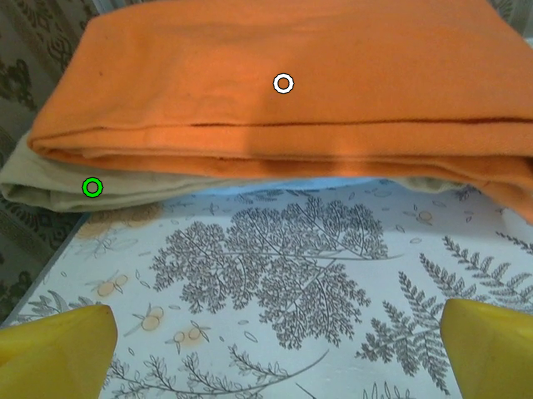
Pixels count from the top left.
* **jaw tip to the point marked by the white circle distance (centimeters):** 13.7
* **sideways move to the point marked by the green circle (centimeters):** 12.9 left
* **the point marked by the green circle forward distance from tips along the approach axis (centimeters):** 14.1
